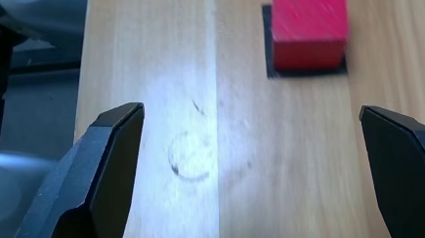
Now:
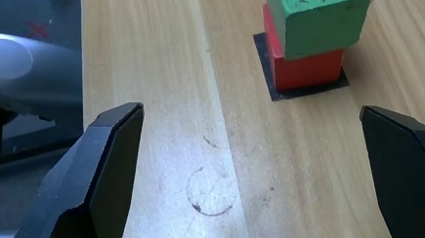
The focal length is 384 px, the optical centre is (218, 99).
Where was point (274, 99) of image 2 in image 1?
[269, 75]
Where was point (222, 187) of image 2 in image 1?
[202, 155]
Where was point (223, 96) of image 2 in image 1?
[220, 64]
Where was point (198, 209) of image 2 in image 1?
[176, 171]
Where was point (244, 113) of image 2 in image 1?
[237, 85]
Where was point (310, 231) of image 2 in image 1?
[276, 211]
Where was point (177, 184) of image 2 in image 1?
[160, 144]
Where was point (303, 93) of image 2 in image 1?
[299, 74]
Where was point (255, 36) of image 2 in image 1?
[263, 6]
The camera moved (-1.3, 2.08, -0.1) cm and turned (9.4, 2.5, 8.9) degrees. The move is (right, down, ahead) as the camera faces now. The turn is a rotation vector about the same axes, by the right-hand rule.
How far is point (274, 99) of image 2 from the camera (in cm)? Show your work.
Same point in image 1: (269, 75)
Lens distortion: small
With the camera's turn undone = (269, 75) rotated by (-9.4, -2.5, -8.9) degrees = (253, 132)
Disparity in y = 132 − 99 = 33 px
Pixels from centre = 132 − 99 = 33 px
Depth = (focal length × move down − pixels from centre × move ahead) ÷ disparity = (384 × 2.08 − 33 × (-0.1)) ÷ 33 = (798.72 − (-3.3)) ÷ 33 = 802.02 ÷ 33 = 24.3 cm
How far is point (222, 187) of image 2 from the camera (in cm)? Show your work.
Same point in image 1: (202, 155)
Lens distortion: small
With the camera's turn undone = (202, 155) rotated by (-9.4, -2.5, -8.9) degrees = (199, 225)
Disparity in y = 225 − 187 = 38 px
Pixels from centre = 225 − 99 = 126 px
Depth = (focal length × move down − pixels from centre × move ahead) ÷ disparity = (384 × 2.08 − 126 × (-0.1)) ÷ 38 = (798.72 − (-12.6)) ÷ 38 = 811.32 ÷ 38 = 21.4 cm
